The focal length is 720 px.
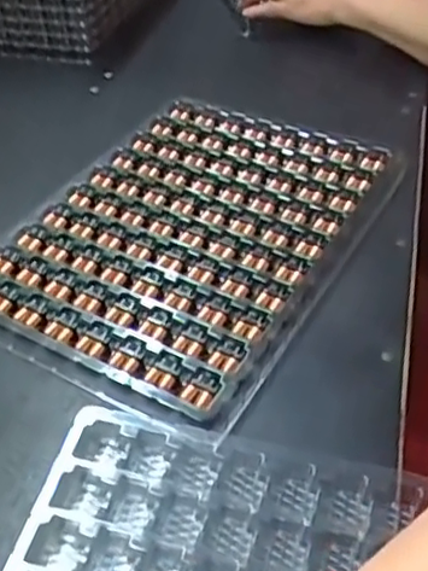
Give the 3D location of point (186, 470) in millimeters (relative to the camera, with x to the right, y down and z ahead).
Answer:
(-17, 108, 428)

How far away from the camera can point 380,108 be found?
89.1cm

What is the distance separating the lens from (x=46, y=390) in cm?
47.1

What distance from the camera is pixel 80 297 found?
523mm

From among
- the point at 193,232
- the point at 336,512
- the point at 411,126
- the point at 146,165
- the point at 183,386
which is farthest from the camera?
the point at 411,126

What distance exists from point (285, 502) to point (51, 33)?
66.2 cm

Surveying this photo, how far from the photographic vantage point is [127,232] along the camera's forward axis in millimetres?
578

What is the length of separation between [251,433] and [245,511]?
43mm

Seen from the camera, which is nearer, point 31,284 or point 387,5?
point 31,284

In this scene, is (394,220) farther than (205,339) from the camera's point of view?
Yes

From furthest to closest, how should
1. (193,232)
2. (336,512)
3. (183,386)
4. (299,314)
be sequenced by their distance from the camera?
1. (193,232)
2. (299,314)
3. (183,386)
4. (336,512)

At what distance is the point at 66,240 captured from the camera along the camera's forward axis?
22.49 inches

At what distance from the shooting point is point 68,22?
842mm

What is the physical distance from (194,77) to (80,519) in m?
0.733

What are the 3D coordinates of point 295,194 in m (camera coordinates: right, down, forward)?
(0.068, -0.075, 0.608)

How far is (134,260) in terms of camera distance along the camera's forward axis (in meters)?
0.551

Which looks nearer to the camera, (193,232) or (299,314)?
(299,314)

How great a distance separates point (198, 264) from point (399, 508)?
225mm

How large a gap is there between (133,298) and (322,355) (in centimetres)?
13.8

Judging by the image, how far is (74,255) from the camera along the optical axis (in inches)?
22.06

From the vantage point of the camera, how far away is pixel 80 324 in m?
0.501

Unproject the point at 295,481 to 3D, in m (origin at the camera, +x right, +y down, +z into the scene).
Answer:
(0.045, 0.108, 0.411)

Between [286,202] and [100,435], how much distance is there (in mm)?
261
